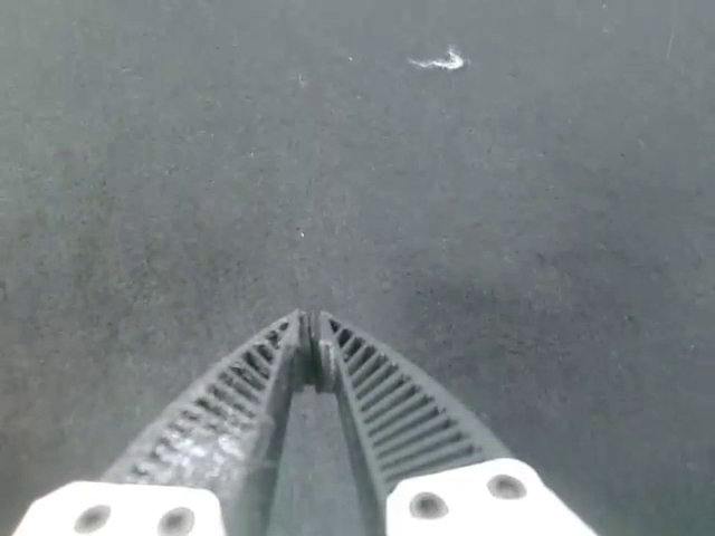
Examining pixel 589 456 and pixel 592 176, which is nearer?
pixel 589 456

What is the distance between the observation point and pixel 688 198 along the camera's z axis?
20.2cm

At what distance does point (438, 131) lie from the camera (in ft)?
0.743

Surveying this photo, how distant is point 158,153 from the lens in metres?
0.238

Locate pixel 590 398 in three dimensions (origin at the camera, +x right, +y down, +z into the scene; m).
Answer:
(0.083, 0.048, 0.177)

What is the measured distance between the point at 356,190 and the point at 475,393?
9.6 cm

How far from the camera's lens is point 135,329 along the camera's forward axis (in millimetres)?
204

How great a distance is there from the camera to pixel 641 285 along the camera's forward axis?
0.190 meters

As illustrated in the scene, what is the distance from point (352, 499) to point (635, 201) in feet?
0.516

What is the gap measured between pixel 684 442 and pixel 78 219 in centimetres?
25.2

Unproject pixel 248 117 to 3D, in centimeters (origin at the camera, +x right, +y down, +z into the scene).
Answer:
(-4.8, -6.8, 24.1)

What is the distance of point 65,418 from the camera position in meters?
0.192

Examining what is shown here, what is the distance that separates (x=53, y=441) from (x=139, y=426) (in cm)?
3.3

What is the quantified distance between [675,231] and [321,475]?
162 mm

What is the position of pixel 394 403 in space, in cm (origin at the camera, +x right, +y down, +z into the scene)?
(0.9, 2.8, 9.9)

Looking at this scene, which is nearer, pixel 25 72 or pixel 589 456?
pixel 589 456

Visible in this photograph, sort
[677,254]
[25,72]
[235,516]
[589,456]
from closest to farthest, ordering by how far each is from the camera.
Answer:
[235,516] < [589,456] < [677,254] < [25,72]

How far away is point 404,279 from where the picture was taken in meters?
0.200

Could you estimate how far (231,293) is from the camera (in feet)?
0.675

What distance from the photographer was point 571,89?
8.97 inches

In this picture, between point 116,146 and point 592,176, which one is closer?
point 592,176

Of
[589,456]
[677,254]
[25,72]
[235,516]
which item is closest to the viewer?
[235,516]

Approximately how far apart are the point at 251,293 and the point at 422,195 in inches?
3.22
